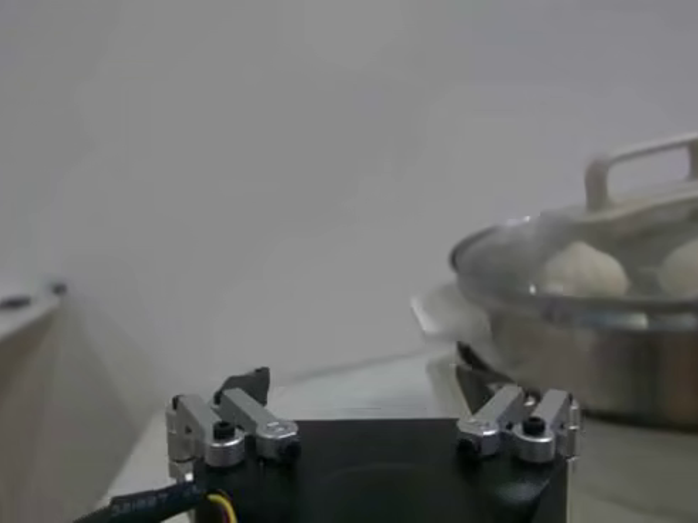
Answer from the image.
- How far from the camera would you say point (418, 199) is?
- Roughly 68.6 cm from the viewpoint.
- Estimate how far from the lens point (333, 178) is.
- Around 67.1 cm.
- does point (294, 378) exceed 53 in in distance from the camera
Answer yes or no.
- no
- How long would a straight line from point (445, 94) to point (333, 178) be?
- About 19.6 cm.
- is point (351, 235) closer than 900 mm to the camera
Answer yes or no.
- yes
